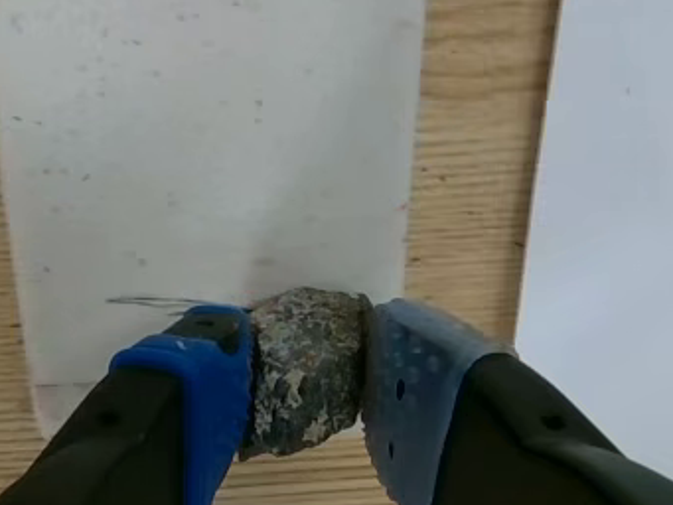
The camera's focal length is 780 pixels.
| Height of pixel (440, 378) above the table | 0.9 inches |
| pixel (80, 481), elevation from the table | 1.9 inches |
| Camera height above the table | 4.8 inches |
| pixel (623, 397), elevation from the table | 0.0 inches |
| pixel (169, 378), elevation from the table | 0.9 inches |
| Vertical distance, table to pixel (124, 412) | 1.2 inches |
